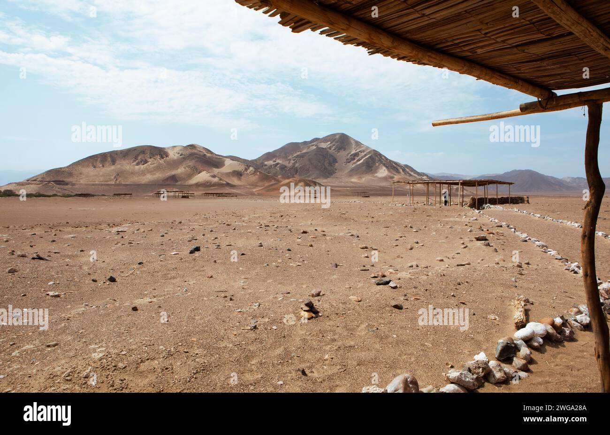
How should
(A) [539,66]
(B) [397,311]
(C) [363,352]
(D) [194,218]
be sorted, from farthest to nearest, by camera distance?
(D) [194,218] → (B) [397,311] → (C) [363,352] → (A) [539,66]

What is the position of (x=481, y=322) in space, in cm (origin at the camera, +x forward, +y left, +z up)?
(502, -246, -146)

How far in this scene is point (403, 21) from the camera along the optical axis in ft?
9.04

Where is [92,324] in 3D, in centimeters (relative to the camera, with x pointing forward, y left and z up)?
(486, 287, -144)

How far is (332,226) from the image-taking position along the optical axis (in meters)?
14.8

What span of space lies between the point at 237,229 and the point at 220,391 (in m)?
10.0

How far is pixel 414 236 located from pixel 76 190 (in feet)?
252

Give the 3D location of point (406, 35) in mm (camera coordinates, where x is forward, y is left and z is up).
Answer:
(2992, -842, 1510)

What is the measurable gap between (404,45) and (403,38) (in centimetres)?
8

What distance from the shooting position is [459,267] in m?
7.75

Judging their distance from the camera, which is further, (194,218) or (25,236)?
(194,218)

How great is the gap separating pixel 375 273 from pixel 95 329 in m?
4.97

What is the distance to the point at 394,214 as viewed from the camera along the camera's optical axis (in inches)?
757

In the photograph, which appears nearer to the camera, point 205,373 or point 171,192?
point 205,373

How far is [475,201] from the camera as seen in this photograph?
29312 mm

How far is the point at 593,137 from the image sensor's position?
11.4 feet

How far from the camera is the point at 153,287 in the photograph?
659 cm

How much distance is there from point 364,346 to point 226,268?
4283mm

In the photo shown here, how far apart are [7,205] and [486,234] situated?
33.7 metres

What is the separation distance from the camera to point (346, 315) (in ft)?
16.6

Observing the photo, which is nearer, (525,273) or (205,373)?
(205,373)

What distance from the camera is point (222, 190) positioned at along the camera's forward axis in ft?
246

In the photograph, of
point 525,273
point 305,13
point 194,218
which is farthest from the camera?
point 194,218
